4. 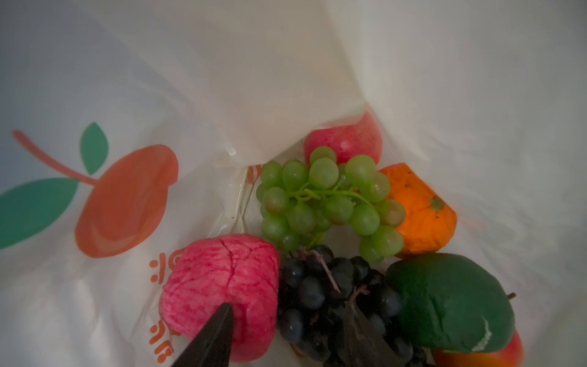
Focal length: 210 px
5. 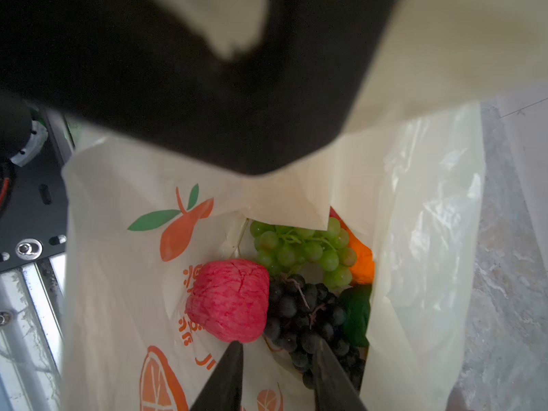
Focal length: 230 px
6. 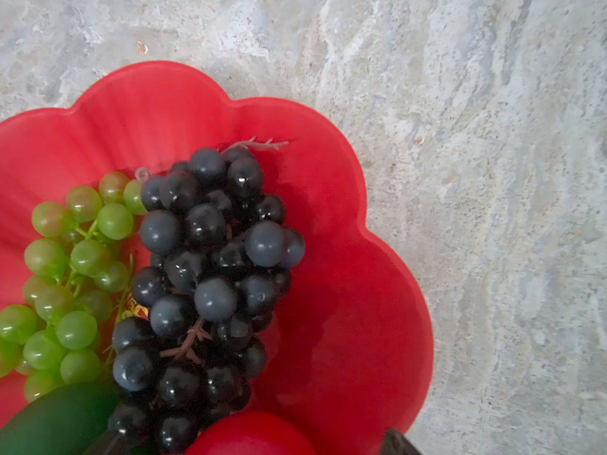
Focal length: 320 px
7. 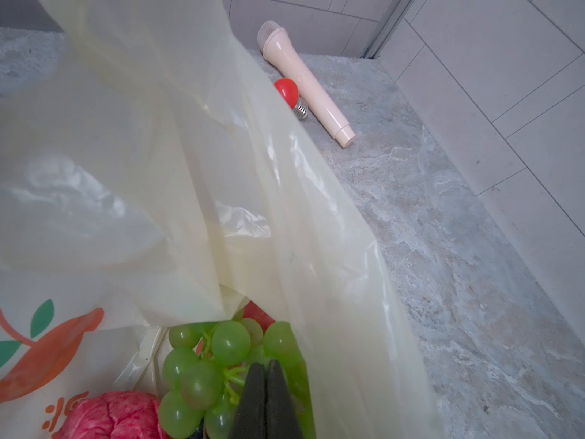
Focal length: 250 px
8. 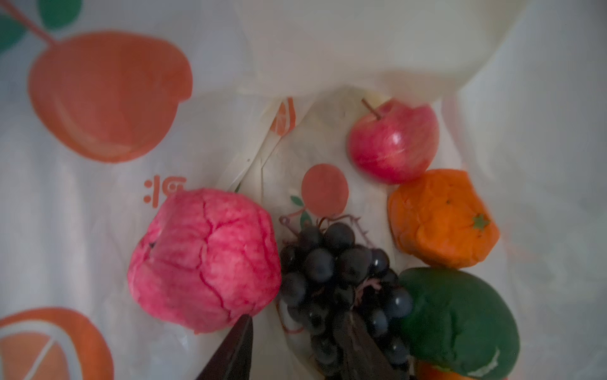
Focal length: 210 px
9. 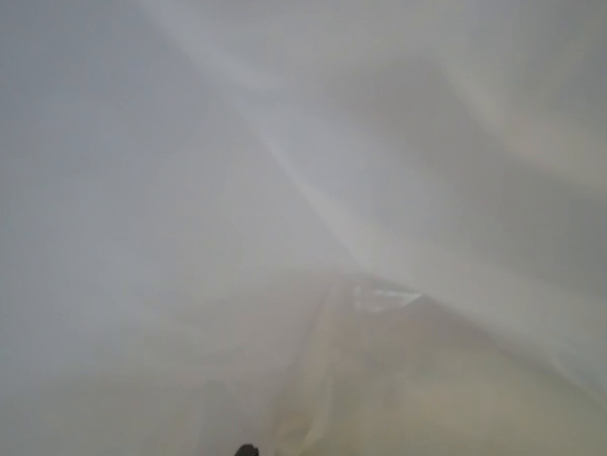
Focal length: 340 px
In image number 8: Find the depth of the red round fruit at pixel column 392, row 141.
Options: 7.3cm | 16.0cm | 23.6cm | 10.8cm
16.0cm
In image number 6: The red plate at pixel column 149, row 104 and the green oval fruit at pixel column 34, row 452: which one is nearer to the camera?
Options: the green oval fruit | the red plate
the green oval fruit
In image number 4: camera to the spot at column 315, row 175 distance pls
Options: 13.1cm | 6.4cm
13.1cm
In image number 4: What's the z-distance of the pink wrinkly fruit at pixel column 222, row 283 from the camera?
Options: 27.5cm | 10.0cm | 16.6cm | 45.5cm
10.0cm
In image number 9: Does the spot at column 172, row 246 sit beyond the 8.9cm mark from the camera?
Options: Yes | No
Yes
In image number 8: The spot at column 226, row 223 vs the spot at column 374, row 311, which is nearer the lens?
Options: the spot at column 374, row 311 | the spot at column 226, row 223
the spot at column 226, row 223
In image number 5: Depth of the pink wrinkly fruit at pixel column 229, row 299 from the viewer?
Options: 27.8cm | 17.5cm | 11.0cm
17.5cm
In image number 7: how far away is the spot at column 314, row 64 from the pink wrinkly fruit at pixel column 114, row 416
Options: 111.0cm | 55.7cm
55.7cm
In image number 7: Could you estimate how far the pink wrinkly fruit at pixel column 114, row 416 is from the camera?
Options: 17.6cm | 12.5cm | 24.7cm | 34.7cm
12.5cm
